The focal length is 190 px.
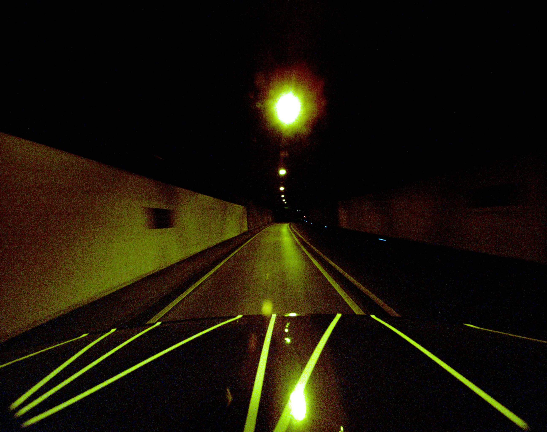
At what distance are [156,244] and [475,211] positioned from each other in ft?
31.4

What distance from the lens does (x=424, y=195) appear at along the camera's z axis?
7.92 meters

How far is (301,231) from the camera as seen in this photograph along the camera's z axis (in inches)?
806

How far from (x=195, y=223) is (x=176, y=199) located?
1622 millimetres

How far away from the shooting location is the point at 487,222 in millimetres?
5624

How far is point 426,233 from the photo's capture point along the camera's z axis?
797 centimetres

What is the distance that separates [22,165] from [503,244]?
10.2 metres

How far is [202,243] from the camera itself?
8.57 m

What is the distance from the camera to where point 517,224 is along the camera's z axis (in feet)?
16.1

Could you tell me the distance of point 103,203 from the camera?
3.84 metres

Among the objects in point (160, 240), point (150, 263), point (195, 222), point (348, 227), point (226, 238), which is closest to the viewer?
point (150, 263)

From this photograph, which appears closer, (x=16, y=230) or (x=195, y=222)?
(x=16, y=230)

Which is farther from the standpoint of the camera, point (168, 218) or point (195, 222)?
point (195, 222)

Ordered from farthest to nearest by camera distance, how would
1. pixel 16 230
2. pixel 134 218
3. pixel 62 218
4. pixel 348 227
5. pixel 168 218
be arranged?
pixel 348 227, pixel 168 218, pixel 134 218, pixel 62 218, pixel 16 230

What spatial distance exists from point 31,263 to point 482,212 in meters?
10.1

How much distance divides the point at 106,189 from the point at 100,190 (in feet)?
0.42

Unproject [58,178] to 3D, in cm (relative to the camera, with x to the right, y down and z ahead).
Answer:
(-346, -63, 308)

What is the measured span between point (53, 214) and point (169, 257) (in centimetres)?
328

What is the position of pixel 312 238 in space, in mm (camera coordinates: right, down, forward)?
(2795, 1479, 14142)

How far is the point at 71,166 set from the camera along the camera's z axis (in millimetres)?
3283

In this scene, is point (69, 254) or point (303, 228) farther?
point (303, 228)

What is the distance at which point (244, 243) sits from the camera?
12.2 metres

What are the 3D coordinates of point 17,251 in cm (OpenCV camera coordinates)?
(-339, 44, 253)
